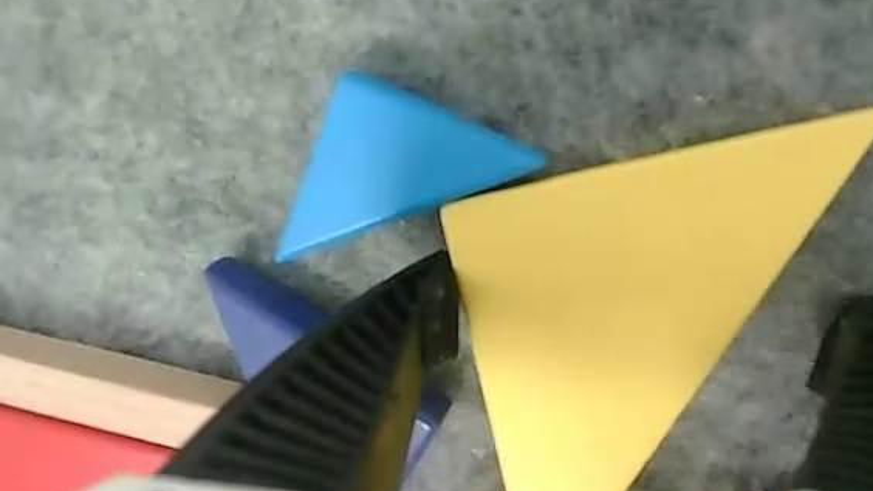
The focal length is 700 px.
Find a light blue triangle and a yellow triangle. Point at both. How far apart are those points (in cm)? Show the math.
Light blue triangle: pixel (393, 155), depth ≈ 10.8 cm
Yellow triangle: pixel (610, 279), depth ≈ 10.9 cm
Offset across the image ≈ 3.9 cm
Depth offset = 10.9 − 10.8 = 0.1 cm
Straight-line distance = √(offset across the image² + depth offset²) = √(3.9² + 0.1²) = 3.9 cm
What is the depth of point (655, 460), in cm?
12.5
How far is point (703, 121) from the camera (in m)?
0.111
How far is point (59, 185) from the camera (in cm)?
12.8
